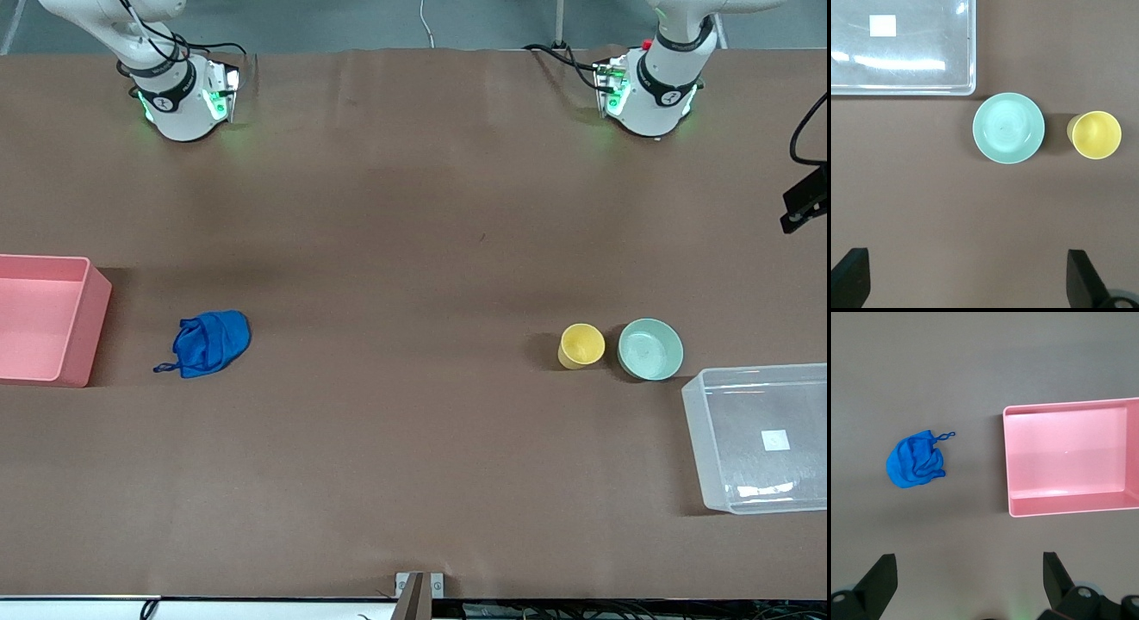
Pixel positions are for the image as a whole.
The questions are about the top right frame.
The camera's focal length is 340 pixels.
the bowl at (1007, 127) vertical displacement from fingertip boresight, wrist camera	up 50 millimetres
TCP approach distance the bowl at (1007, 127)	444 millimetres
the bowl at (1007, 127) offset from gripper (L/R)	right 43 millimetres
